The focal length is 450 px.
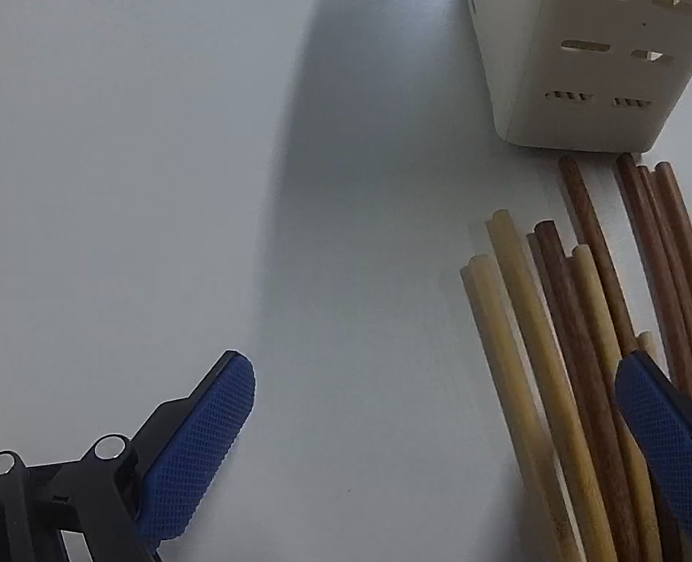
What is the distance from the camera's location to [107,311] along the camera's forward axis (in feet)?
0.486

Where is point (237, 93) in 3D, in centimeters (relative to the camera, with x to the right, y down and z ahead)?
(-5.4, -8.5, 19.3)

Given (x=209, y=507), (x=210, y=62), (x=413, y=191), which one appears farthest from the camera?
(x=210, y=62)

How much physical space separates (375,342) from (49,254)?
0.462 feet

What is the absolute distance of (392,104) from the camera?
18.2cm

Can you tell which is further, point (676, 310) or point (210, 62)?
point (210, 62)

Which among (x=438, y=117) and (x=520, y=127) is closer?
(x=520, y=127)

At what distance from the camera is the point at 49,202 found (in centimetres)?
17.4

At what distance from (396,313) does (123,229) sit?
113 millimetres

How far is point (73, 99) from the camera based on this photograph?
207mm

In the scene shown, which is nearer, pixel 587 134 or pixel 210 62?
pixel 587 134

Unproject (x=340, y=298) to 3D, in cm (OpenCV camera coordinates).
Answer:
(-0.2, 0.6, 14.5)

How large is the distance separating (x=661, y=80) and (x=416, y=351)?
12.7cm

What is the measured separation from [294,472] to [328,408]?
22mm

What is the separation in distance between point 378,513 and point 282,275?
0.081 m

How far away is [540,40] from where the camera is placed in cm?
11.6

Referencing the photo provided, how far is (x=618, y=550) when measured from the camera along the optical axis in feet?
0.313

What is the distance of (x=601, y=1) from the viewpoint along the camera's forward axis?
0.318 feet

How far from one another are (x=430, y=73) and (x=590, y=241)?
0.108 m

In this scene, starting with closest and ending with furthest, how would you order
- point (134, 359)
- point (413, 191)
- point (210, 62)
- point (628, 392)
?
1. point (628, 392)
2. point (134, 359)
3. point (413, 191)
4. point (210, 62)

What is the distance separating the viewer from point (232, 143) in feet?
0.588

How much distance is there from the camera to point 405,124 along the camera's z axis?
0.176 m

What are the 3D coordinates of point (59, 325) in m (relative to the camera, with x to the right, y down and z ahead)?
(-0.111, 0.020, 0.146)
